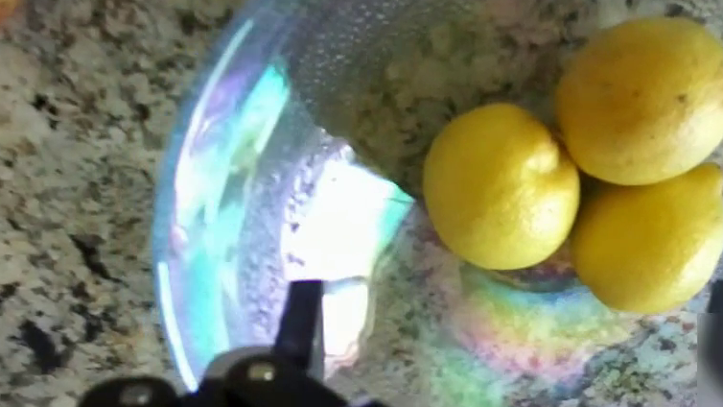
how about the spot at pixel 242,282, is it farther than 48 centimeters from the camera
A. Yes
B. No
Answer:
B.
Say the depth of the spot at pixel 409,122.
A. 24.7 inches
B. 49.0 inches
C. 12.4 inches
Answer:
C.
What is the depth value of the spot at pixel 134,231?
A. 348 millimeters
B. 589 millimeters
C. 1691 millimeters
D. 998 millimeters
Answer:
A.
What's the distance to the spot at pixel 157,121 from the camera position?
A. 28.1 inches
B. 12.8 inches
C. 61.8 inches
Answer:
B.
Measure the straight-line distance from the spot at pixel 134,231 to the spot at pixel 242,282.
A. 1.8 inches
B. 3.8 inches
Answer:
B.
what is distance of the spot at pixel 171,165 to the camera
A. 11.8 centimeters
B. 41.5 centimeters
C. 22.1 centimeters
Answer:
C.
